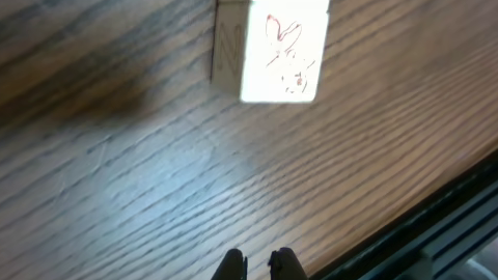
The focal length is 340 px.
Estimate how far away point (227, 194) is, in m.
0.155
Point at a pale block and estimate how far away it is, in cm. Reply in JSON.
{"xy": [269, 37], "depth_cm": 10.6}
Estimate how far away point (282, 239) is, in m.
0.180
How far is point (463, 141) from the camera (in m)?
0.222
